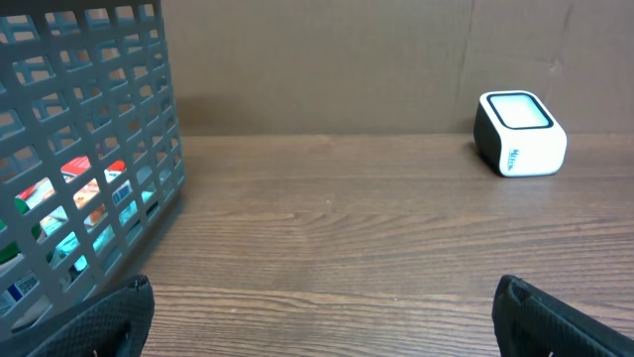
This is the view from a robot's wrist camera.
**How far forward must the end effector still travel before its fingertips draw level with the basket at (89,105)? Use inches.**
7 in.

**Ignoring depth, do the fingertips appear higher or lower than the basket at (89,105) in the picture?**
Lower.

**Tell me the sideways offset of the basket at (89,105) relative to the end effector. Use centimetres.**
Left: 18 cm.

